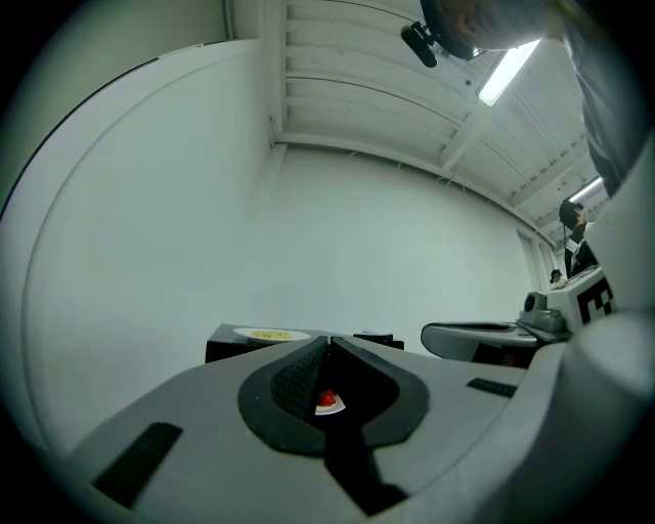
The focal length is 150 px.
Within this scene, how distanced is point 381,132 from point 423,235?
4.098 ft

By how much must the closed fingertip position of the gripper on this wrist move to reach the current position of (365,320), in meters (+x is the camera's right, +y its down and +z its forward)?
(0.252, 0.372, 0.919)

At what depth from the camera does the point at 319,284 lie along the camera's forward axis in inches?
41.84

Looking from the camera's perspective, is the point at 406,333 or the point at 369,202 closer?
the point at 406,333

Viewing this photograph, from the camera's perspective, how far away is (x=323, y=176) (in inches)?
54.63

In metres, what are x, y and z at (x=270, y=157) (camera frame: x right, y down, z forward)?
(-0.579, -1.034, 1.320)

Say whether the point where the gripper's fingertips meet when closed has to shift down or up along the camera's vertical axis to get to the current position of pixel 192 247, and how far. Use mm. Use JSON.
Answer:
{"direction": "up", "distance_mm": 112}

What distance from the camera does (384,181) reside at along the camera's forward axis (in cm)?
148.3

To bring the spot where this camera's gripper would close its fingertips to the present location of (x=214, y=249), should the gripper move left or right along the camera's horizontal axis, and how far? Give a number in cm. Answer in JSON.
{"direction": "left", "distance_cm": 61.3}

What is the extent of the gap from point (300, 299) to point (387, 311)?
0.636 metres

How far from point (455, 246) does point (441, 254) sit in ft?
0.928

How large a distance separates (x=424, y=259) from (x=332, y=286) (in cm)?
86.8

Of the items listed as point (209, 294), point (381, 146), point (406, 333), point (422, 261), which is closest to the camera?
point (209, 294)

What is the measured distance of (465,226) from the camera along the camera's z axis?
1.490 m

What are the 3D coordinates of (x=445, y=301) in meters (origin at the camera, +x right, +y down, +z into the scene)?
(1.039, 0.365, 1.160)

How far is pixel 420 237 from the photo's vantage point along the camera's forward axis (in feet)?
4.324

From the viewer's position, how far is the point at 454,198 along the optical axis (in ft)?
5.344

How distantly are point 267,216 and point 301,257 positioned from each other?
1.418 ft

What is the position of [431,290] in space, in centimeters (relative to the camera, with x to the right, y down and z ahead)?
(87.9, 25.5, 117.2)

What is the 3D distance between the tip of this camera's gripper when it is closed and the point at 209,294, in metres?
0.839

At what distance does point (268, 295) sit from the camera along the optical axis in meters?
0.974

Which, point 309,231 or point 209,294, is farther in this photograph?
point 309,231

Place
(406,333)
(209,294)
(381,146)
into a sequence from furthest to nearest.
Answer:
(381,146) → (406,333) → (209,294)

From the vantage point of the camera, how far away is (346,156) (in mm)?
1538

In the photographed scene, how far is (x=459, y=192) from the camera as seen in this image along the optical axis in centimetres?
169.3

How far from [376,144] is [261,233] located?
5.050ft

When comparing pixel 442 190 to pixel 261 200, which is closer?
pixel 261 200
